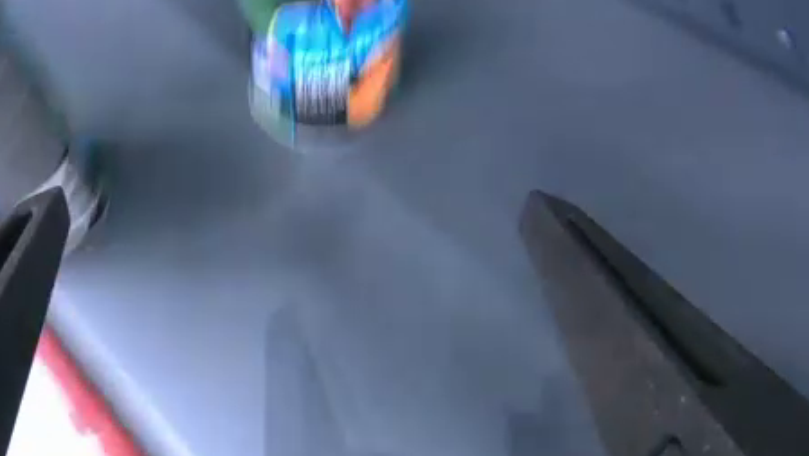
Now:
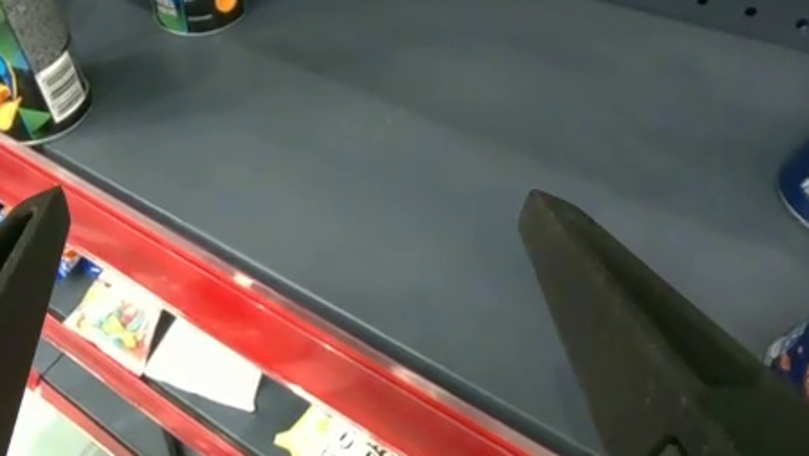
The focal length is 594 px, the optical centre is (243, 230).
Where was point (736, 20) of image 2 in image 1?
out of view
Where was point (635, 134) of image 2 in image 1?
out of view
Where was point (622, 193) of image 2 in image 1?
out of view
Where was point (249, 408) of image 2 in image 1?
out of view
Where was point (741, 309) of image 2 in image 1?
out of view
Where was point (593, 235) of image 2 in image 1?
on the gripper
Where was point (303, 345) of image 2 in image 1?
out of view
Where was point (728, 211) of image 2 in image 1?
out of view
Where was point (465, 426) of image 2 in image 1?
out of view
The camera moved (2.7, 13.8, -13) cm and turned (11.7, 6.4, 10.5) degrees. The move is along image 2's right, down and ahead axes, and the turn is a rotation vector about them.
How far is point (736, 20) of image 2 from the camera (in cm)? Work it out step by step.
Same point in image 1: out of view, so can't triangulate
Depth by eye ≈ 35.1 cm
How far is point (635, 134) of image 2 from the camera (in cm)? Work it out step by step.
Same point in image 1: out of view, so can't triangulate
Depth by eye ≈ 30.9 cm
